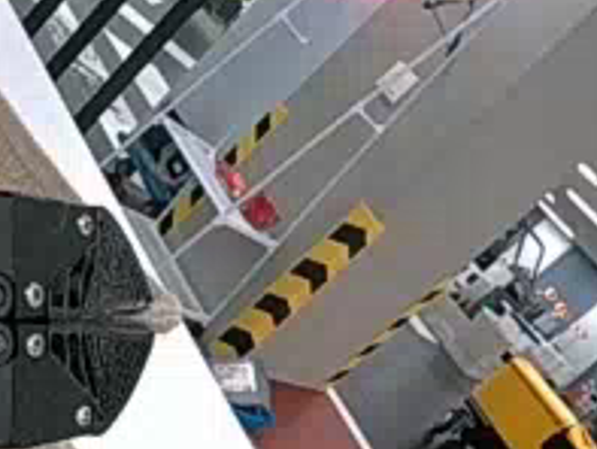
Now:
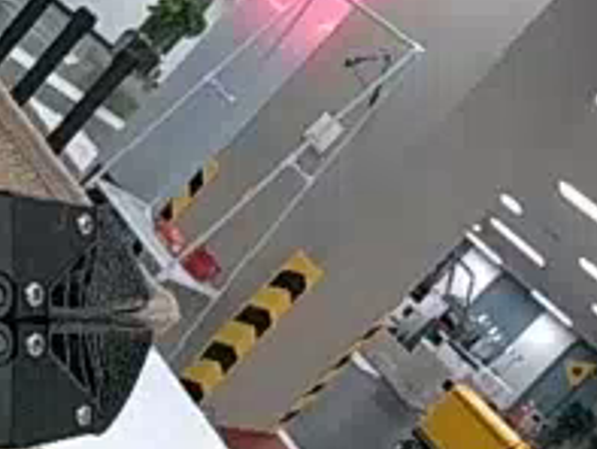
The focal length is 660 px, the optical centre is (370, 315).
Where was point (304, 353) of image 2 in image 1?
[360, 314]
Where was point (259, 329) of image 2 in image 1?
[314, 284]
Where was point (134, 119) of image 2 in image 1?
[205, 57]
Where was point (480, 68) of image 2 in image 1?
[573, 18]
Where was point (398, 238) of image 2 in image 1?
[467, 199]
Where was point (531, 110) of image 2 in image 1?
out of view
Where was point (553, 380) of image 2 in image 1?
out of view
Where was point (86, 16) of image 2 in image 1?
out of view
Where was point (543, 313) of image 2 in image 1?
out of view
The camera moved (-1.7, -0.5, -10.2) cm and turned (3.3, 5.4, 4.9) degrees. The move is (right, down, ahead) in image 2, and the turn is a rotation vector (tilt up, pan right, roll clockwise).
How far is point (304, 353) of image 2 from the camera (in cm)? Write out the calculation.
Same point in image 1: (360, 314)
Lens distortion: small
With the camera's turn undone = (360, 314) rotated by (-3.3, -5.4, -4.9) degrees = (299, 356)
Parallax in x = 299 − 304 = -5 px, too small to triangulate
Estimated depth ≈ 278.2 cm
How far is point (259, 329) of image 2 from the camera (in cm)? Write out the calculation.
Same point in image 1: (314, 284)
Lens distortion: small
With the camera's turn undone = (314, 284) rotated by (-3.3, -5.4, -4.9) degrees = (250, 330)
Parallax in x = 250 − 259 = -9 px, too small to triangulate
Estimated depth ≈ 242.2 cm
